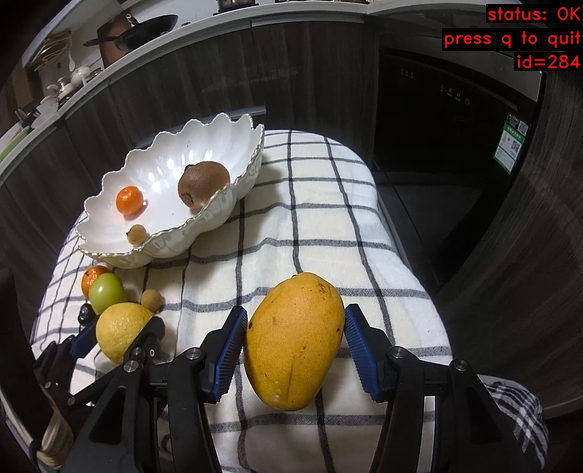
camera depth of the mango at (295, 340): 9.7 cm
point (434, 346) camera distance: 14.2 cm
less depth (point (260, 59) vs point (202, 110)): Point (260, 59)
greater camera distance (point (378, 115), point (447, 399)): Point (378, 115)
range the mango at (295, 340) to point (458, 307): 45.5 cm
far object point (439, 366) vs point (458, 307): Point (458, 307)
